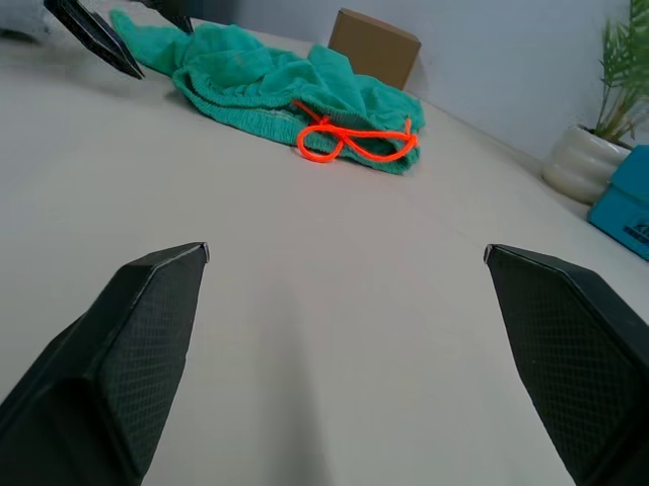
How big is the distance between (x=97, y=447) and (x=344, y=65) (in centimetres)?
46.5

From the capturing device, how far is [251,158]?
0.319m

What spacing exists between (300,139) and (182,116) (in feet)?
0.362

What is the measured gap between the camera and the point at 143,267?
0.072 metres

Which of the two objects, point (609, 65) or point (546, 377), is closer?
point (546, 377)

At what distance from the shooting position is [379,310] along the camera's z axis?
0.654 feet

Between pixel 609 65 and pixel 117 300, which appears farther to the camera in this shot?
pixel 609 65

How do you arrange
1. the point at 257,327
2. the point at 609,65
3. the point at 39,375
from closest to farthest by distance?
the point at 39,375, the point at 257,327, the point at 609,65

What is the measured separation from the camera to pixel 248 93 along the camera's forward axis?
1.192ft

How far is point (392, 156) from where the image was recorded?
14.35 inches

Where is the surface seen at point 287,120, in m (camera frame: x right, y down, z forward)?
(-0.035, -0.109, 0.360)

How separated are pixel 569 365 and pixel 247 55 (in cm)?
37.0

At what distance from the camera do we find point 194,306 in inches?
3.65

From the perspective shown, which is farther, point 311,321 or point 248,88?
point 248,88

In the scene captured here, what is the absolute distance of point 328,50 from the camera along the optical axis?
469 millimetres

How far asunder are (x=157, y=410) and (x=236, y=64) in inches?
13.73

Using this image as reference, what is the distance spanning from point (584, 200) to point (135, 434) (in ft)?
1.948

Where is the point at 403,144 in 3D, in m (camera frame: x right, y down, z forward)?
(0.073, -0.091, 0.377)

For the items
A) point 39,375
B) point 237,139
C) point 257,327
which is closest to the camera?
point 39,375

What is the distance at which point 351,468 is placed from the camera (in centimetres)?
12.9

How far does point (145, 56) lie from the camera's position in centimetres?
41.1

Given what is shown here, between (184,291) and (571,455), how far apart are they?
3.08 inches

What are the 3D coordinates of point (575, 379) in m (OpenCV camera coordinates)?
(0.042, 0.023, 0.066)
